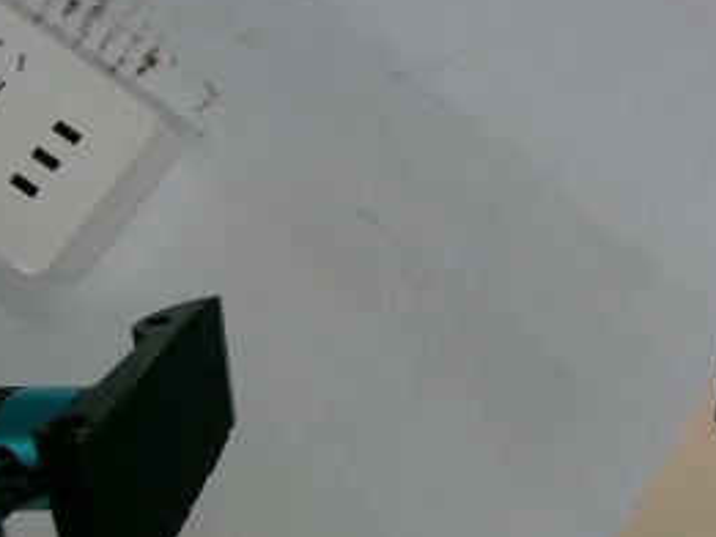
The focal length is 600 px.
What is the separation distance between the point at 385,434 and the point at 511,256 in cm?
10.2

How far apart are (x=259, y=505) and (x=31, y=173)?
171 millimetres

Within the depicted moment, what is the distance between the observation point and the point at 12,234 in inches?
10.09

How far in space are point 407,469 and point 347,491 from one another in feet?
0.10

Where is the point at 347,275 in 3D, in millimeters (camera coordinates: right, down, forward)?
(-4, 3, 281)

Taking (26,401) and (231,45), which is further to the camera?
(231,45)

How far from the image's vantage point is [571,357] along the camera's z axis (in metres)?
0.27

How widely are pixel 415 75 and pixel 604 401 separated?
181 millimetres

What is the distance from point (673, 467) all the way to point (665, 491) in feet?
0.04

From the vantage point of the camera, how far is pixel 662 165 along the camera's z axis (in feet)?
0.93

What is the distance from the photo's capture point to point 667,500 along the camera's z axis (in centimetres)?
26.8

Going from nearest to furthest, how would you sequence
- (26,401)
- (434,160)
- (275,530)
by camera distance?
(26,401) → (275,530) → (434,160)

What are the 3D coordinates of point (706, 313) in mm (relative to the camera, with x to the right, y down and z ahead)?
(169, 22, 274)

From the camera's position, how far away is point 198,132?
291 millimetres

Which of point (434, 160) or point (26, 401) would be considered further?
point (434, 160)

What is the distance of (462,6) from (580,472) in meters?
0.23

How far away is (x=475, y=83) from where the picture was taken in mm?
292

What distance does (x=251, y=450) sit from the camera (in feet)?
0.89

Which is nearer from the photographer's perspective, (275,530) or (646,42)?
(275,530)

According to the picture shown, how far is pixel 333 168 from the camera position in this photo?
28.8 centimetres

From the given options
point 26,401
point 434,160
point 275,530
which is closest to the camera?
point 26,401

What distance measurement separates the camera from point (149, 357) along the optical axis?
80 mm

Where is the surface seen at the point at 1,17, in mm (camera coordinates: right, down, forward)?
(-150, -106, 270)
